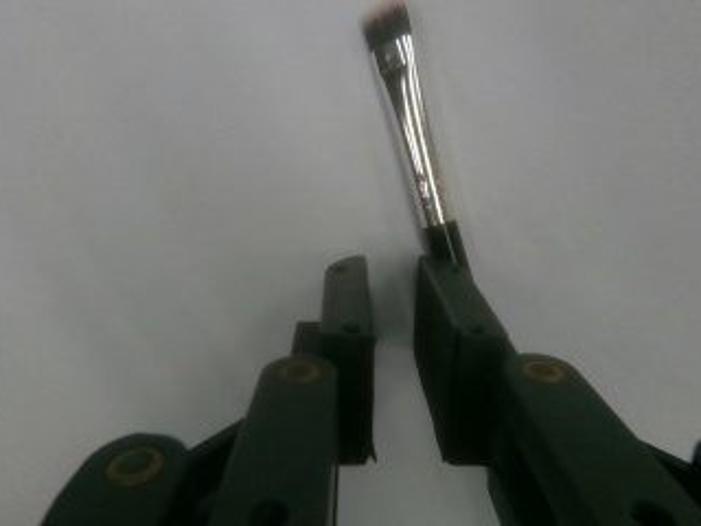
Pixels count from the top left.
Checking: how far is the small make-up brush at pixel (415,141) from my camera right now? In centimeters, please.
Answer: approx. 11.6 centimeters
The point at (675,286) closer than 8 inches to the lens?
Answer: yes
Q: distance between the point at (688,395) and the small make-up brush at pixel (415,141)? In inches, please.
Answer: approx. 3.8 inches
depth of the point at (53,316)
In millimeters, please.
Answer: approx. 123 millimeters
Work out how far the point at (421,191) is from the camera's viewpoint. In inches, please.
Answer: approx. 4.6 inches
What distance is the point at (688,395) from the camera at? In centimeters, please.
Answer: approx. 12.3 centimeters
